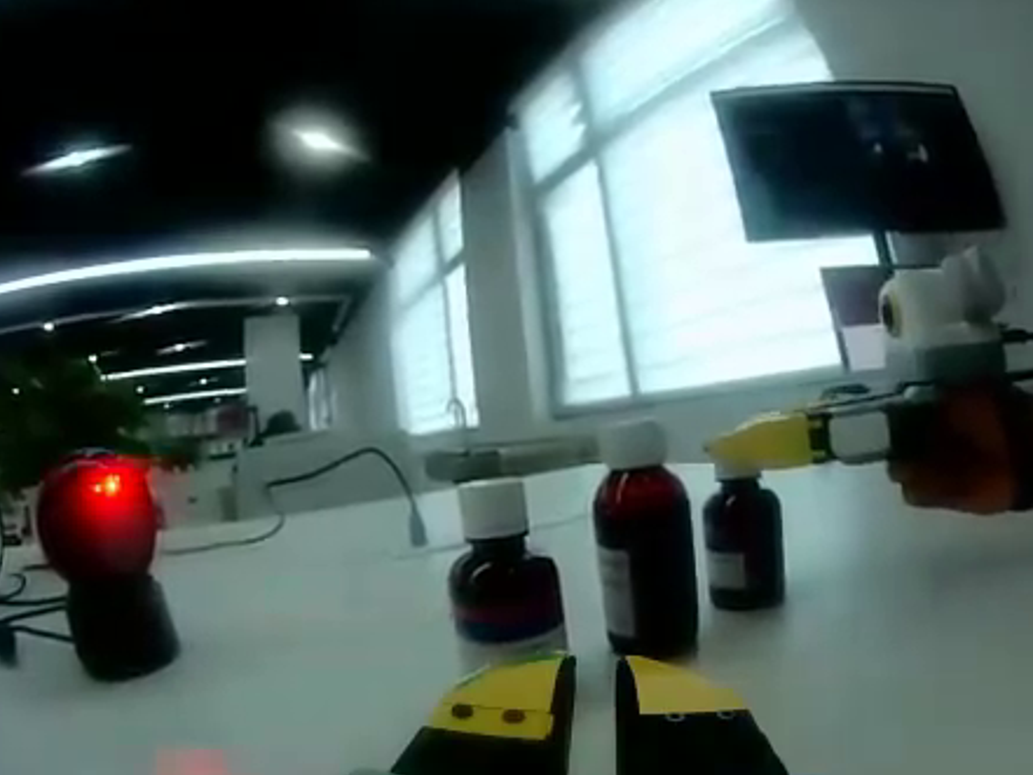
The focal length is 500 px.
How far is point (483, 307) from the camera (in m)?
2.640
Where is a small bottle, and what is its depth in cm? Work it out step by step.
Location: (645, 523)
Edges: (597, 543), (691, 536)
Size in the image = sqrt((691 - 597)^2 + (543 - 536)^2) = 94 px
Actual size ≈ 4.4 cm
Distance = focal length * actual size / size in the image = 500 * 4.4 / 94 = 23.4 cm
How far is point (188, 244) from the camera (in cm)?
251.5
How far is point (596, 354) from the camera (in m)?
2.078
